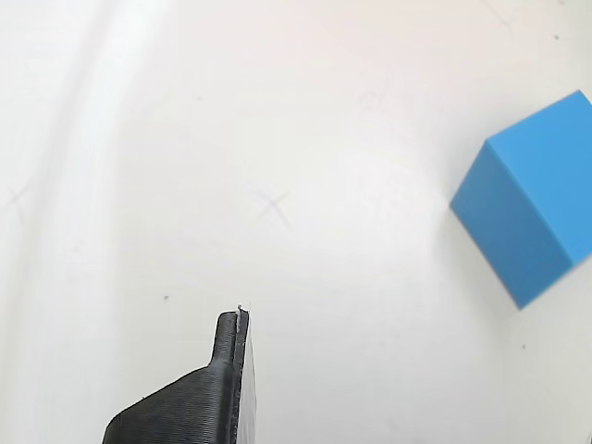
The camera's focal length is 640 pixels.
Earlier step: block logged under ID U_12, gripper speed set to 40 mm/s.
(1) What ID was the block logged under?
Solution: The block was logged under ID U_12.
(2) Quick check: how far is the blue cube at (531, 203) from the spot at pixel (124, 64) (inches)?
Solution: 7
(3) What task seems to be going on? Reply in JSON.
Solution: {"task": "possibly picking up or placing a blue block on a white surface"}
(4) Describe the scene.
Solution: A solid blue block sits at the right on a white surface marked with faint crosses and a few small dark specks. Part of a black gripper finger shows at the bottom, and nothing appears to be held in view.
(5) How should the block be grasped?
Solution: Line the gripper up with two opposite flat sides of the block and close gently.
